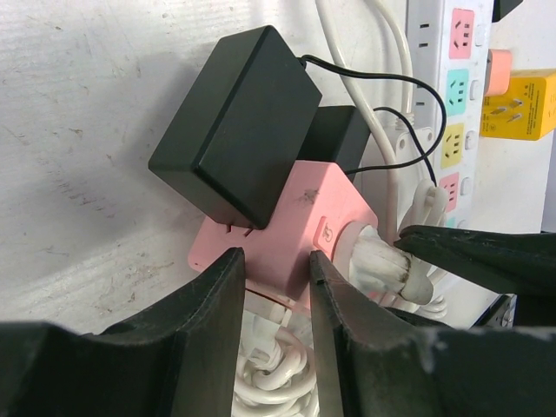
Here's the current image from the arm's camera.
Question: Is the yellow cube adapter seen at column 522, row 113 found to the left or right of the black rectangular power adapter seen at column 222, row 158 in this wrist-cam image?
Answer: Right.

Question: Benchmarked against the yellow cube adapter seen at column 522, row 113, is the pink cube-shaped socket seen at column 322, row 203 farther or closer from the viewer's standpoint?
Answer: Closer.

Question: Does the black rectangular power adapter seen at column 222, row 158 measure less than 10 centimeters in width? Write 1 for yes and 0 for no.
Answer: 1

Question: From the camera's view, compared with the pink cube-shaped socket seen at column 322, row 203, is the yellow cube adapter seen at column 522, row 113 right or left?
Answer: Right.

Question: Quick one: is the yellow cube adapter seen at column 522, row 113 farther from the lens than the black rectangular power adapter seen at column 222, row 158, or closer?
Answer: Farther.

